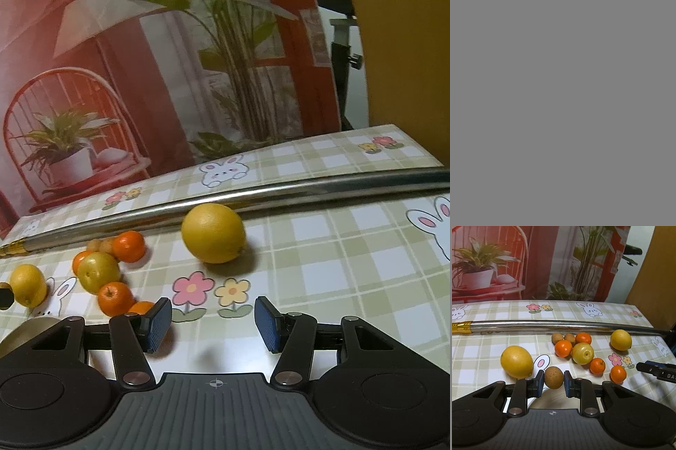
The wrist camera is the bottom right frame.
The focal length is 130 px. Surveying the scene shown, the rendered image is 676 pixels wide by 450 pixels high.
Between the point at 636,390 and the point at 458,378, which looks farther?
the point at 636,390

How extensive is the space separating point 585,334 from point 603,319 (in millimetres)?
157

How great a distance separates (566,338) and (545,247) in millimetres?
407

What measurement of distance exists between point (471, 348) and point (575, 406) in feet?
0.799

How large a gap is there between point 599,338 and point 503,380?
0.253 meters

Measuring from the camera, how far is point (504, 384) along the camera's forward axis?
8.6 centimetres

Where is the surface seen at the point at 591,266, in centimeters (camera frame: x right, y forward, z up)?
(13.9, 55.5, 35.1)

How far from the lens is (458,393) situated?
0.157 m

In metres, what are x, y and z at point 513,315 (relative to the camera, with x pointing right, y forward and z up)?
(-0.136, 0.329, 0.061)

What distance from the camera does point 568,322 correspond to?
12.36 inches

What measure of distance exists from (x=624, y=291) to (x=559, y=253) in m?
0.841

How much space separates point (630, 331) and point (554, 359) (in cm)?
26.8

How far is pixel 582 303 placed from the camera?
460mm

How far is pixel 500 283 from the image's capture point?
47.6cm

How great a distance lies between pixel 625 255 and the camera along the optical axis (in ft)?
2.314

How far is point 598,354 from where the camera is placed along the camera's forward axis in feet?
0.983

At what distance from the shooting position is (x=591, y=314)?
41.4cm

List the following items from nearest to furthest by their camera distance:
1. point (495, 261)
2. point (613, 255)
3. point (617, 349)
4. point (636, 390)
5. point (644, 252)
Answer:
point (636, 390)
point (617, 349)
point (495, 261)
point (613, 255)
point (644, 252)

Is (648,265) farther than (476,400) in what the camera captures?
Yes

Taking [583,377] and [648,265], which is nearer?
[583,377]

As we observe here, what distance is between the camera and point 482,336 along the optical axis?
25.8cm

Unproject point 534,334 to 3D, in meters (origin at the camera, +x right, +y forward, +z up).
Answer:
(-0.068, 0.298, 0.008)

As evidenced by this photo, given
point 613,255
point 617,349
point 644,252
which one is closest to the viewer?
point 617,349
